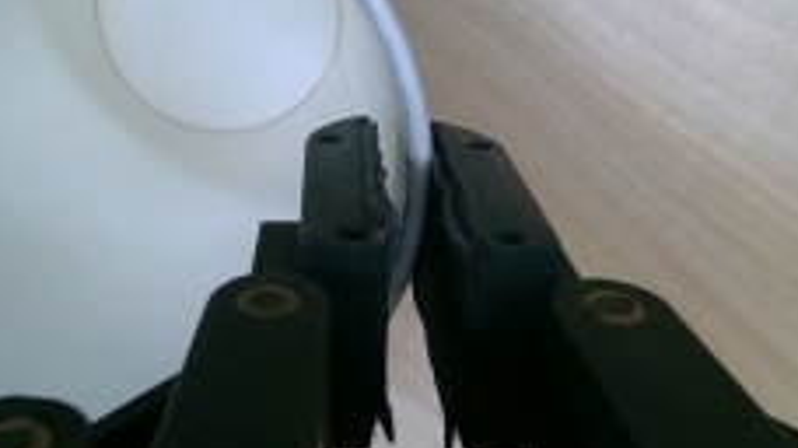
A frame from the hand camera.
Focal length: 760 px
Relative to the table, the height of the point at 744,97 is 0.0 cm.
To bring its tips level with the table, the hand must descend 9.9 cm.
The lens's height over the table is 21.0 cm.
